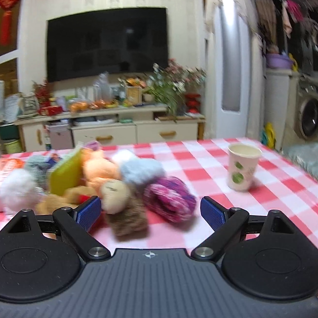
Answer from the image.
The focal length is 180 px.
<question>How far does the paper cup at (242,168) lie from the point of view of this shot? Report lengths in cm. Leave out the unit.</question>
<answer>34.9</answer>
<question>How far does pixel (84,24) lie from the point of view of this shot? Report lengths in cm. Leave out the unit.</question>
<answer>124.2</answer>
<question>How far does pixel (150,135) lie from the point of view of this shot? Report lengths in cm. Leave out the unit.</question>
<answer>146.7</answer>
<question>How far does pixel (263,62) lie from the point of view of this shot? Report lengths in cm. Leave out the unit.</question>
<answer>133.5</answer>
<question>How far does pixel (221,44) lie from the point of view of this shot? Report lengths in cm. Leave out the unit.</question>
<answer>115.4</answer>
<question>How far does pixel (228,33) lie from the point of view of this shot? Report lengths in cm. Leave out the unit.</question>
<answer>107.8</answer>
